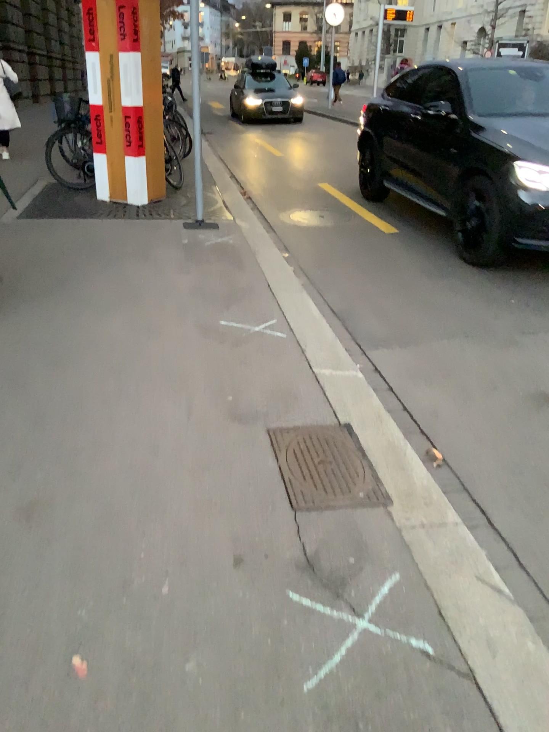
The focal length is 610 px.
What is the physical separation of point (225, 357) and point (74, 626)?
1726 millimetres

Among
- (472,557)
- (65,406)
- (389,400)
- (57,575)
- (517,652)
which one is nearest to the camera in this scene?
(517,652)

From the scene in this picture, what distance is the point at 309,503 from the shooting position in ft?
6.99

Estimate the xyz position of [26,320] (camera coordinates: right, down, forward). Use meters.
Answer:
(-1.44, -0.22, 3.52)

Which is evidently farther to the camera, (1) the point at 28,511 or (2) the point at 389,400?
(2) the point at 389,400

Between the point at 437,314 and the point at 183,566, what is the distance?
9.28 ft

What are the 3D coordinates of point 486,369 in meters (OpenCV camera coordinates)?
(1.18, 0.06, 3.38)

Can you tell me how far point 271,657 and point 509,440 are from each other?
1613mm

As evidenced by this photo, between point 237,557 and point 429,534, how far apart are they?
643 millimetres

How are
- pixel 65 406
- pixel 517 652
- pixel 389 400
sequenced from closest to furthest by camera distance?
1. pixel 517 652
2. pixel 65 406
3. pixel 389 400

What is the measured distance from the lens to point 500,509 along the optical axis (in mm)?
2277

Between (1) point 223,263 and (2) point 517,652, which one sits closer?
(2) point 517,652

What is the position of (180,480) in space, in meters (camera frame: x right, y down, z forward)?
(-0.34, 0.45, 2.21)

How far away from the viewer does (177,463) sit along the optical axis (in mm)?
2312

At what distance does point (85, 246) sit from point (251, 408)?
2.89 meters

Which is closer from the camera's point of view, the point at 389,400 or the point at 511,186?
the point at 389,400

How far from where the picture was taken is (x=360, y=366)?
3359mm

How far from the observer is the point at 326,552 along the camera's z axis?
1.91 metres

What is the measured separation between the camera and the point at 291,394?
284cm

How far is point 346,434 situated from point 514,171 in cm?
321

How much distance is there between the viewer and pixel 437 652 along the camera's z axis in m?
1.60

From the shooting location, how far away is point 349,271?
4836 mm

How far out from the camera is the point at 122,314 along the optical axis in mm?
3627
